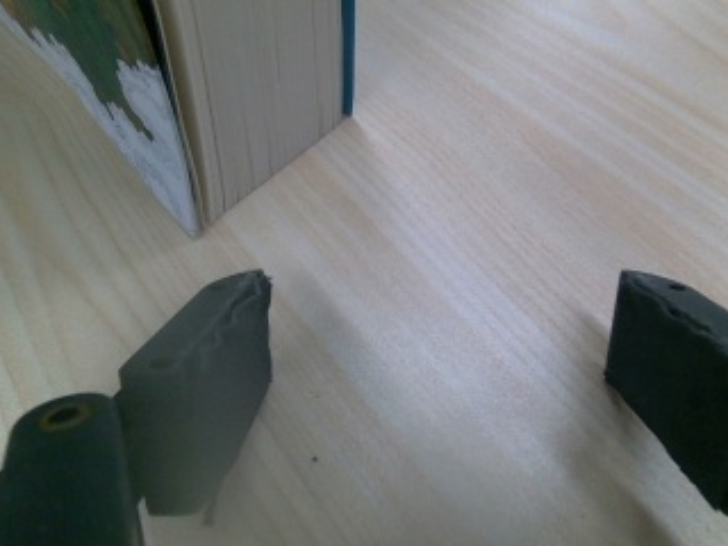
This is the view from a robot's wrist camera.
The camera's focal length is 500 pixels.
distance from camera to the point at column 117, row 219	5 inches
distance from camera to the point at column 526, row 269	4 inches
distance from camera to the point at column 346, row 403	4 inches
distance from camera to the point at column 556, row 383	4 inches
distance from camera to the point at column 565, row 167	5 inches
